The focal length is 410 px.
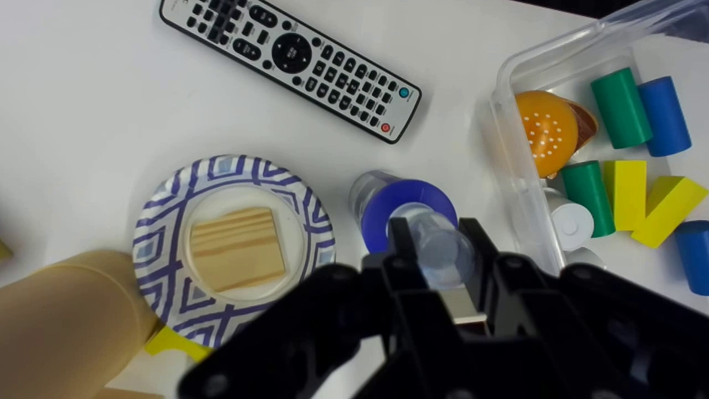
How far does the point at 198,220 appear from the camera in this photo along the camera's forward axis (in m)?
0.33

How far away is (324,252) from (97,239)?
18.9cm

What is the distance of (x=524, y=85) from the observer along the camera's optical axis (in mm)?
353

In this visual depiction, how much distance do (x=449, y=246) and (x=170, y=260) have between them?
0.25 metres

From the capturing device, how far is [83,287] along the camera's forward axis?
26.7cm

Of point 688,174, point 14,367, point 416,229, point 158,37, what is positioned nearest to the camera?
point 416,229

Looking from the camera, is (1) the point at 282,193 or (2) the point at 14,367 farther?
(1) the point at 282,193

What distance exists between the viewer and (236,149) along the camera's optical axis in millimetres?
338

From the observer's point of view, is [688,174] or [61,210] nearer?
[61,210]

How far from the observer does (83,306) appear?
252 millimetres

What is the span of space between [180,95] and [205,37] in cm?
5.1

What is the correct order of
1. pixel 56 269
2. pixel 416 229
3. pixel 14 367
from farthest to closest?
pixel 56 269, pixel 14 367, pixel 416 229

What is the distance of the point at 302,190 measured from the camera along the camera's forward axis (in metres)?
0.31

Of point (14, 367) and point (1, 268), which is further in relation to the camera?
point (1, 268)

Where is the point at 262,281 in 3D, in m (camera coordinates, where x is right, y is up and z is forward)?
(-0.079, -0.067, 0.337)

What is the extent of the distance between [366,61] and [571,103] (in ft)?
0.59

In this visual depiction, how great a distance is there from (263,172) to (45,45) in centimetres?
19.9

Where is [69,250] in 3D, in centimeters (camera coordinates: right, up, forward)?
(-23.6, -4.1, 33.3)

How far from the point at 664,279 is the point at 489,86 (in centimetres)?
25.2

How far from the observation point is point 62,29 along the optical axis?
0.32 metres

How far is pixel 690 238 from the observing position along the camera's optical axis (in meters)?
0.37

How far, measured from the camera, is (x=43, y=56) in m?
0.32

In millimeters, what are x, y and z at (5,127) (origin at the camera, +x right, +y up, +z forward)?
(-276, 57, 319)
